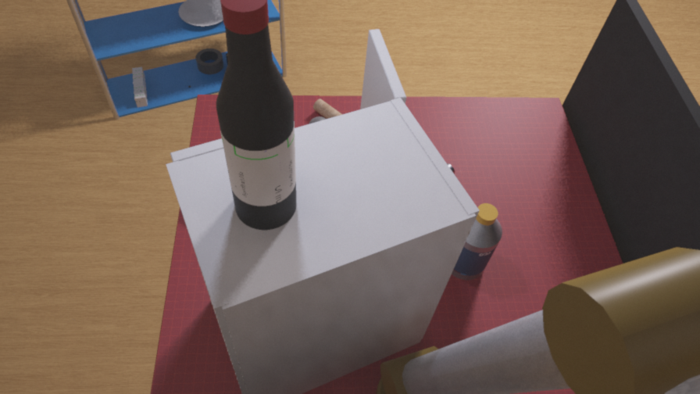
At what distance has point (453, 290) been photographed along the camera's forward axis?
2.874 ft

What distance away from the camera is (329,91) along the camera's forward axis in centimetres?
233.4

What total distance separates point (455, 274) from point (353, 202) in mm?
395

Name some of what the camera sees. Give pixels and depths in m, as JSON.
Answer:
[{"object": "bottle", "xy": [256, 119], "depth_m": 0.406}]

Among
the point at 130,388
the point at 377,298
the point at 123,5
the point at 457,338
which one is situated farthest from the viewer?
the point at 123,5

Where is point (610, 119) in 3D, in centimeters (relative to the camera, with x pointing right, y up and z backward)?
(47.5, 14.2, -100.2)

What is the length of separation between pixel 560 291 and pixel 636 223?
0.749 meters

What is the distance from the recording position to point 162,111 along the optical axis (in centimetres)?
220.9

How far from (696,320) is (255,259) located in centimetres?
35.2

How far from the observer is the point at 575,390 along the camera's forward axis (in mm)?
286

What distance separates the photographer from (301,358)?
0.654 metres

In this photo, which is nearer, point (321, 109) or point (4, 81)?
point (321, 109)

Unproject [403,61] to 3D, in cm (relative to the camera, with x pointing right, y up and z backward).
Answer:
(24.1, 61.1, -247.8)

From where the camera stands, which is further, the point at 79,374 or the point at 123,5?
the point at 123,5

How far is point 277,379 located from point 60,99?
1.974m

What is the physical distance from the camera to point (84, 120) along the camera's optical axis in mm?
2154

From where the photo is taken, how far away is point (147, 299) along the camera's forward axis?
1733 millimetres

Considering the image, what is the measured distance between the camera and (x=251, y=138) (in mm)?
418
